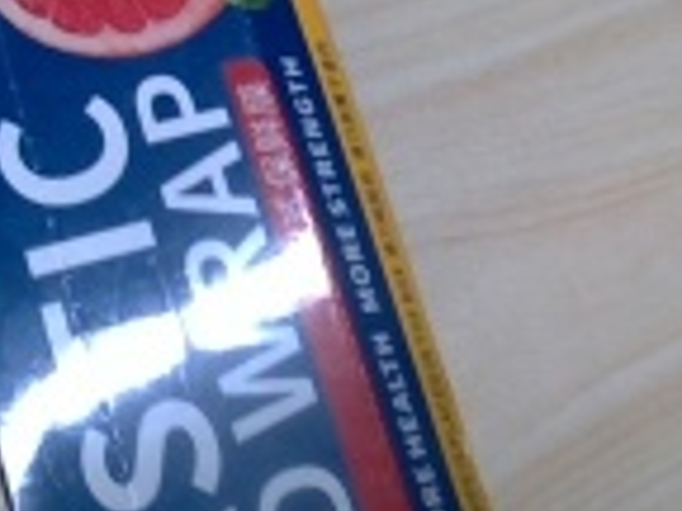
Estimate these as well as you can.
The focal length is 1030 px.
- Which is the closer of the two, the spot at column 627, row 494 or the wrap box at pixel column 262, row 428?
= wrap box at pixel column 262, row 428
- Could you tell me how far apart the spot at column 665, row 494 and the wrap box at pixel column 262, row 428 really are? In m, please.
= 0.099
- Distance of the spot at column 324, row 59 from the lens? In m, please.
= 0.122
